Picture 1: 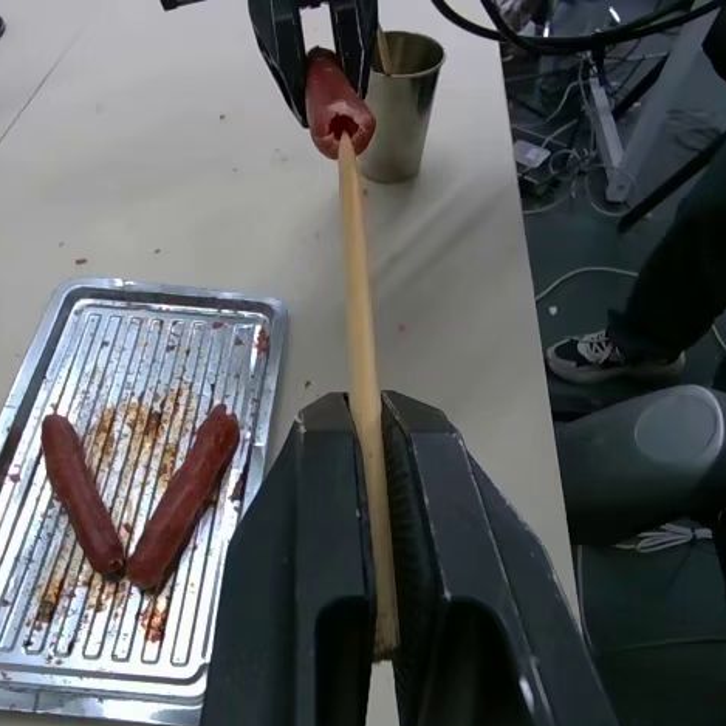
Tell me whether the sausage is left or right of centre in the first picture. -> left
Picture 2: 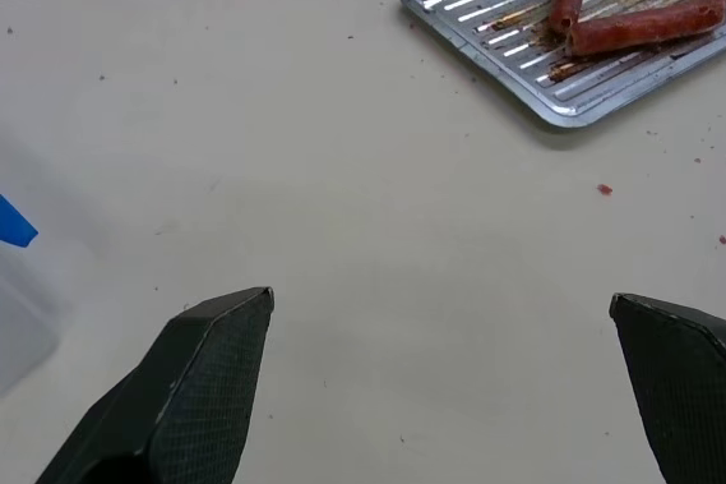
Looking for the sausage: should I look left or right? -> right
